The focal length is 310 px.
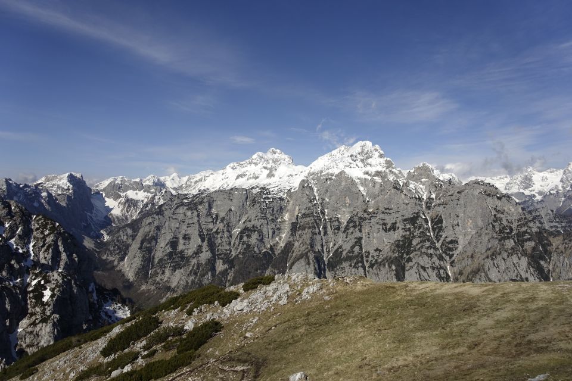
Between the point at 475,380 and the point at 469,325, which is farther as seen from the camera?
the point at 469,325

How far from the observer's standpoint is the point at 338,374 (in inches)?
866

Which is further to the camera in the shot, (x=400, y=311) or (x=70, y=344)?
(x=70, y=344)

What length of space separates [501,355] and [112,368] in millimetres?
36244

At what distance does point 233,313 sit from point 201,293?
48.5 feet

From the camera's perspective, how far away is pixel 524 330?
72.1ft

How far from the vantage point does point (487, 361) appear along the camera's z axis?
1923 centimetres

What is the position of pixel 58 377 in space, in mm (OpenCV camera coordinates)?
(-29236, 24039, 39719)

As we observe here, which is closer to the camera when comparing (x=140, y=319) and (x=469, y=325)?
(x=469, y=325)

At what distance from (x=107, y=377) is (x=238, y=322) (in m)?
14.2

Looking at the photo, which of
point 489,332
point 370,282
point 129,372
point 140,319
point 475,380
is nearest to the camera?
point 475,380

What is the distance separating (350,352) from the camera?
2466cm

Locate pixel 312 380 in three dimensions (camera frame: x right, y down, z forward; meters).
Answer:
(1.87, 13.44, 21.86)

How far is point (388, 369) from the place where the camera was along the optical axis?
68.9 ft

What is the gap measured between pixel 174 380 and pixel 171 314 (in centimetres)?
2331

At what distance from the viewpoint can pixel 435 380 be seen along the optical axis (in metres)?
18.4

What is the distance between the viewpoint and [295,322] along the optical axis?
1294 inches

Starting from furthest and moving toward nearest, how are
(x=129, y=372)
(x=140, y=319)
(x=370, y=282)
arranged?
(x=140, y=319) > (x=370, y=282) > (x=129, y=372)

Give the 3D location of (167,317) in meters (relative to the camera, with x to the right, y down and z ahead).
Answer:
(-17.92, 19.27, 46.91)

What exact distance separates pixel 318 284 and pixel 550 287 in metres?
24.6

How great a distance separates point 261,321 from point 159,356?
36.3ft

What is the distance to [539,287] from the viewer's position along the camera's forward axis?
28.7 metres

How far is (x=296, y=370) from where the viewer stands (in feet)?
77.9
